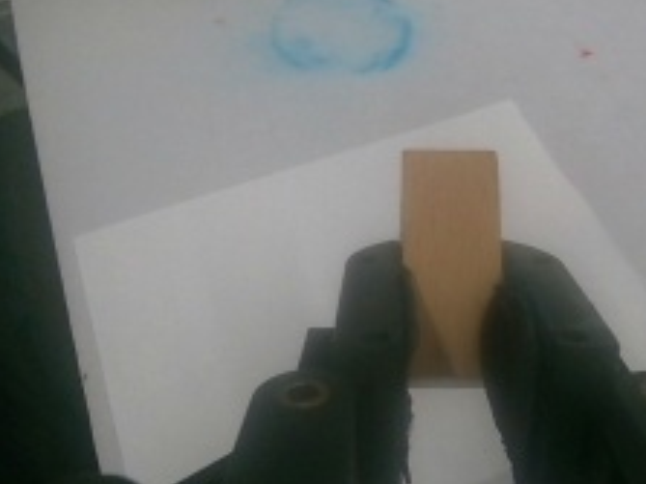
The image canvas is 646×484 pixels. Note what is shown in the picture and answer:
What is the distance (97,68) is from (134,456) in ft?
0.423

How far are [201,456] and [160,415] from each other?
15 mm

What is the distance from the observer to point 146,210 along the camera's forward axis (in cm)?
19.3

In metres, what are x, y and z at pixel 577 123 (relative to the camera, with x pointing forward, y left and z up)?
(0.199, -0.083, 0.039)

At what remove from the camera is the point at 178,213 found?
7.57 inches

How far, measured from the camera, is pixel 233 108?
20.9 centimetres

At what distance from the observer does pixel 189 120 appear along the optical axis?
20.8 cm

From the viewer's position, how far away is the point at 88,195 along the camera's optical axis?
0.197 meters

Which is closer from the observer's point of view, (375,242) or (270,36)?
(375,242)

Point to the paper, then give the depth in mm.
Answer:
(221, 291), 179 mm

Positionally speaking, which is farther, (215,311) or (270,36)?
(270,36)

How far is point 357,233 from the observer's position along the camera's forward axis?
185mm

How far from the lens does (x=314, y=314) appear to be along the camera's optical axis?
0.174 meters

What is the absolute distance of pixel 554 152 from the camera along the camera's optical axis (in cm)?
19.4

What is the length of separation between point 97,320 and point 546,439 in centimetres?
13.7

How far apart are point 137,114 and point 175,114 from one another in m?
0.012

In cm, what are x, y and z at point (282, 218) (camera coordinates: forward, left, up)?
(18.9, 1.1, 0.7)

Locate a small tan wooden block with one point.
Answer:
(450, 221)
